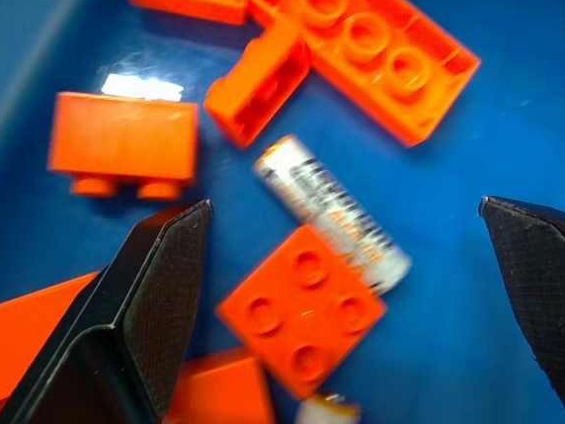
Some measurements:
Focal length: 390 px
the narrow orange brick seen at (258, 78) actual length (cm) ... 3.2
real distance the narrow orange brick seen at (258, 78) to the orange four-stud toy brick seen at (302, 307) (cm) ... 5.7
